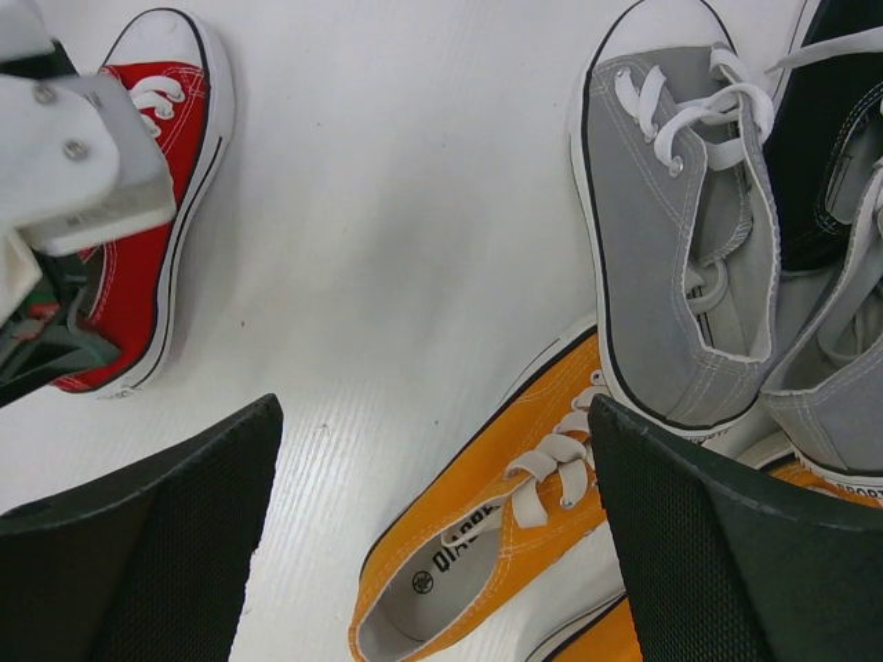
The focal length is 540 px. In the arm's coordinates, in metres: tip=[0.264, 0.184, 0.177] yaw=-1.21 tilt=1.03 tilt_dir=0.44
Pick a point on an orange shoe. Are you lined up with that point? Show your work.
Orange shoe: at (516, 499)
Spot straight below the gripper: (475, 412)
Gap right in the image ~ 0.023 m
Gap up in the image ~ -0.039 m
Image right, in the arm's axes = (cos(yaw), sin(yaw)) = (cos(-1.21), sin(-1.21)) = (0.353, -0.936)
Image up, in the arm's axes = (-sin(yaw), cos(yaw)) = (0.936, 0.353)
Move = gap right * image right + gap up * image up = 0.023 * (0.353, -0.936) + (-0.039) * (0.936, 0.353) = (-0.028, -0.035) m
New position = tip + move = (0.264, 0.184) + (-0.028, -0.035) = (0.236, 0.149) m
Length of the move = sqrt((-0.028)**2 + (-0.035)**2) = 0.045 m
Lined up (within 0.02 m)? 0.045 >= 0.02, so no
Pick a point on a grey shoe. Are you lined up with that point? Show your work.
Grey shoe: at (669, 134)
Spot straight below the gripper: (475, 412)
Gap right in the image ~ 0.090 m
Gap up in the image ~ 0.111 m
Image right, in the arm's axes = (cos(yaw), sin(yaw)) = (cos(-1.21), sin(-1.21)) = (0.353, -0.936)
Image up, in the arm's axes = (-sin(yaw), cos(yaw)) = (0.936, 0.353)
Move = gap right * image right + gap up * image up = 0.090 * (0.353, -0.936) + 0.111 * (0.936, 0.353) = (0.136, -0.045) m
New position = tip + move = (0.264, 0.184) + (0.136, -0.045) = (0.400, 0.139) m
Length of the move = sqrt(0.136**2 + (-0.045)**2) = 0.143 m
Lined up (within 0.02 m)? 0.143 >= 0.02, so no
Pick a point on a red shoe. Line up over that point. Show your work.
Red shoe: at (167, 58)
Spot straight below the gripper: (475, 412)
Gap right in the image ~ -0.180 m
Gap up in the image ~ 0.214 m
Image right, in the arm's axes = (cos(yaw), sin(yaw)) = (cos(-1.21), sin(-1.21)) = (0.353, -0.936)
Image up, in the arm's axes = (-sin(yaw), cos(yaw)) = (0.936, 0.353)
Move = gap right * image right + gap up * image up = -0.180 * (0.353, -0.936) + 0.214 * (0.936, 0.353) = (0.137, 0.244) m
New position = tip + move = (0.264, 0.184) + (0.137, 0.244) = (0.401, 0.428) m
Length of the move = sqrt(0.137**2 + 0.244**2) = 0.280 m
Lined up before moving (within 0.02 m)? 0.280 >= 0.02, so no
